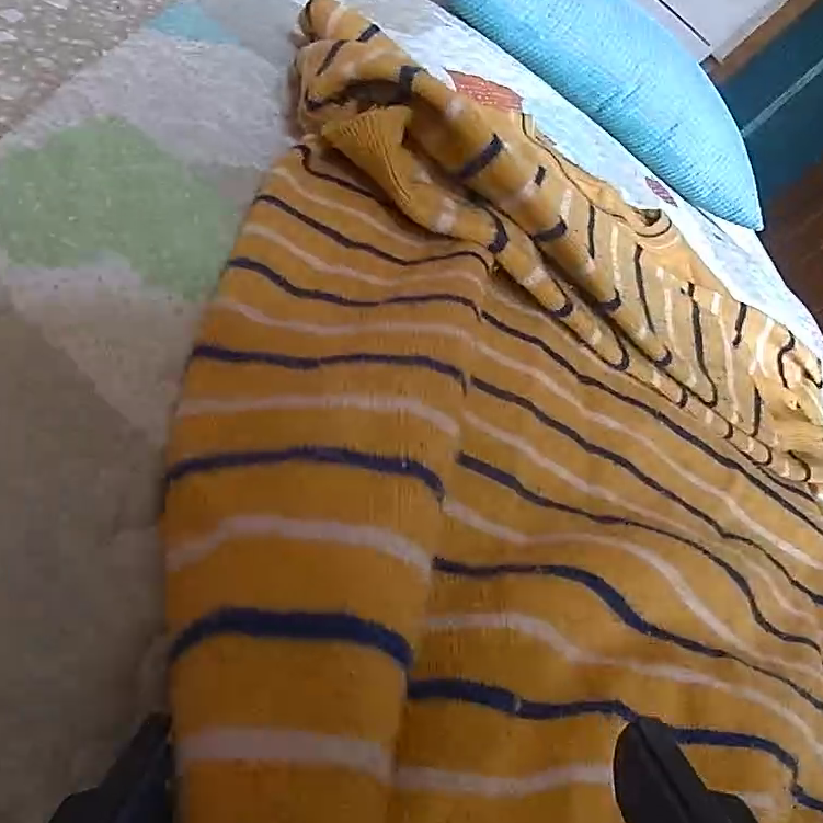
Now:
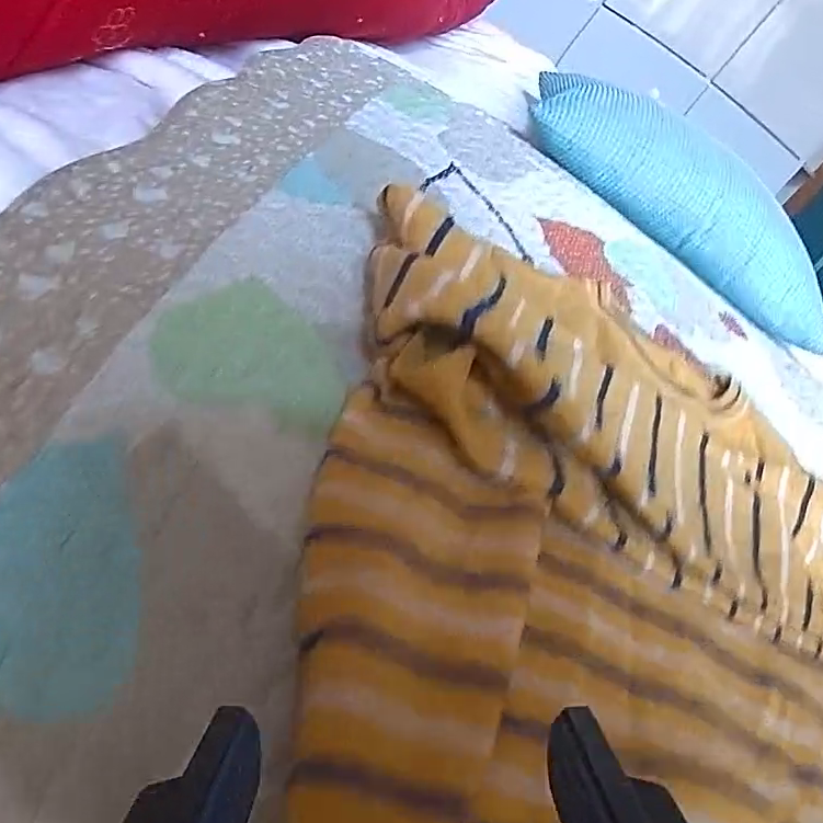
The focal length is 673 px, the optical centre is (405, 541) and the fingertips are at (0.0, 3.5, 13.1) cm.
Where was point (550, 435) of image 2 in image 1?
[488, 200]
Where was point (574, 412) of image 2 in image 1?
[514, 172]
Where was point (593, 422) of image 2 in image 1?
[533, 187]
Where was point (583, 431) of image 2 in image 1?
[524, 188]
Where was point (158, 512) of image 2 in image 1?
out of view
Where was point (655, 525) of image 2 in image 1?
[602, 297]
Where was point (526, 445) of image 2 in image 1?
[464, 206]
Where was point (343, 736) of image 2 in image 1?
[244, 587]
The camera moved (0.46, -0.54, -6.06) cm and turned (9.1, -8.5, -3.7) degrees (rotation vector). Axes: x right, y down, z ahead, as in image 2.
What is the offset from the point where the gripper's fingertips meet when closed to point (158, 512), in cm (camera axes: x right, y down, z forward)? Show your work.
Match in image 1: out of view, so can't triangulate
Depth ≈ 19.5 cm
Right of the camera ≈ -7.5 cm
Down from the camera ≈ -0.9 cm
From the fingertips = (right, down, depth) − fingertips = (-7.5, -0.9, 19.5) − (0.0, 3.5, 13.1) = (-7.5, -4.4, 6.4) cm
Between the fingers? no
